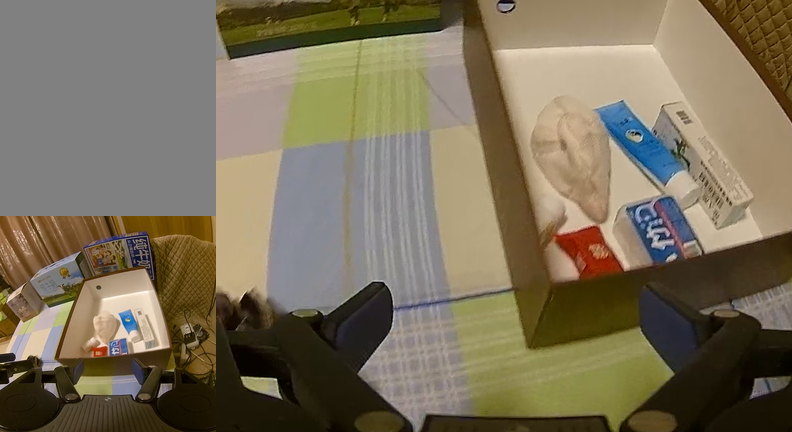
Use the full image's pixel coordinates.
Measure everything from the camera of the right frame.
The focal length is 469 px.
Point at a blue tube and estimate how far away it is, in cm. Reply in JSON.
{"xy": [640, 149], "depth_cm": 43.4}
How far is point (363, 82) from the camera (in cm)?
47.4
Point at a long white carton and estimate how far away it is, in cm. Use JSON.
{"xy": [708, 166], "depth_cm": 39.4}
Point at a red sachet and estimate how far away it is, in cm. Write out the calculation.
Pixel: (588, 252)
Edge pixels: (573, 262), (606, 242)
Size in pixels = sqrt((606 - 573)^2 + (262 - 242)^2) = 39 px
Actual size ≈ 3.1 cm
Distance = focal length * actual size / size in pixels = 469 * 3.1 / 39 = 37.3 cm
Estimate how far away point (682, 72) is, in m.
0.50
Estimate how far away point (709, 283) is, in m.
0.29
